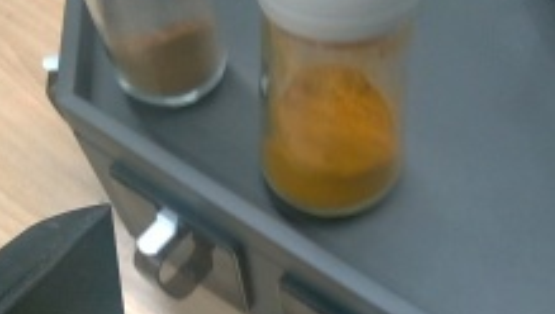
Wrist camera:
Tell me which of the spot at x=122, y=145 and the orange-spice jar at x=335, y=46 is more distant from the lens. Answer in a sentence.
Answer:
Of the spot at x=122, y=145 and the orange-spice jar at x=335, y=46, the one farther from the camera is the spot at x=122, y=145.
Find the distance between the spot at x=454, y=229 and the camera. Answer in a sentence.
Answer:
Looking through the camera, the spot at x=454, y=229 is about 23.3 centimeters away.
How far is the spot at x=472, y=36 from where the picture was taken? Answer in a sentence.
Answer:
The spot at x=472, y=36 appears at a camera distance of 30.8 centimeters.
Based on this photo, what's the distance between the orange-spice jar at x=335, y=46 and the spot at x=459, y=251? Answer in a sentence.
Answer:
The orange-spice jar at x=335, y=46 and the spot at x=459, y=251 are 11.1 centimeters apart.
What's the camera's distance to the spot at x=280, y=211? Answer in a sentence.
Answer:
The camera is separated from the spot at x=280, y=211 by 24.4 centimeters.
